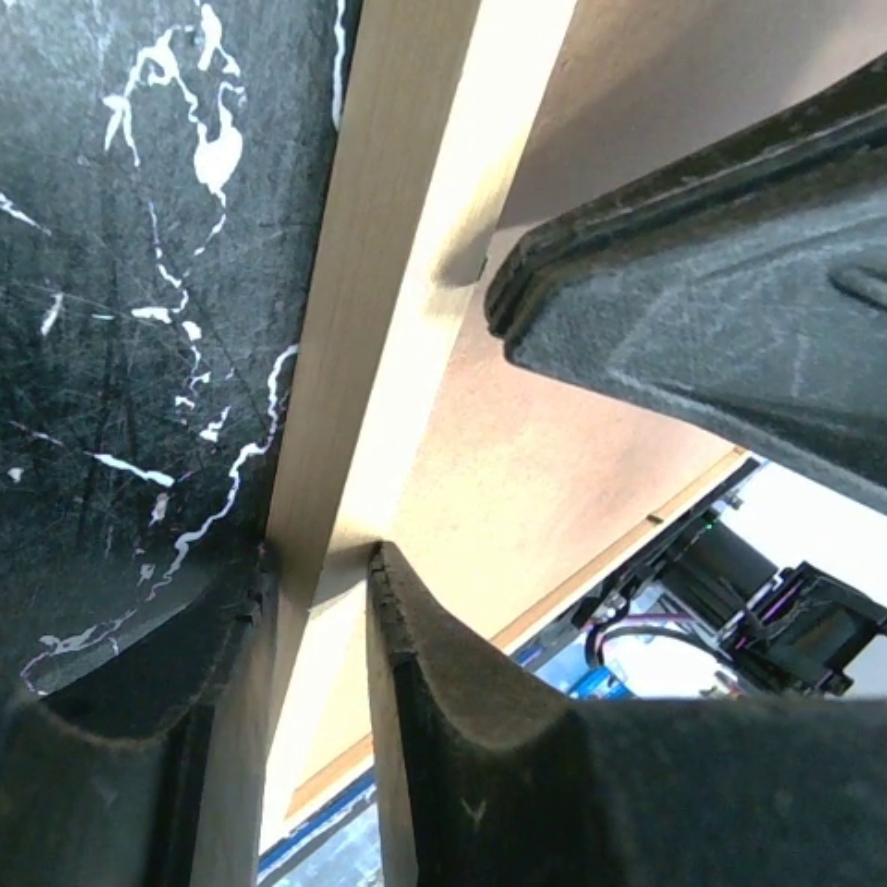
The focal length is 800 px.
Question: Is the wood strip at <453, 56> inside 1.6 in of the manipulator's finger tips? Yes or no?
Answer: no

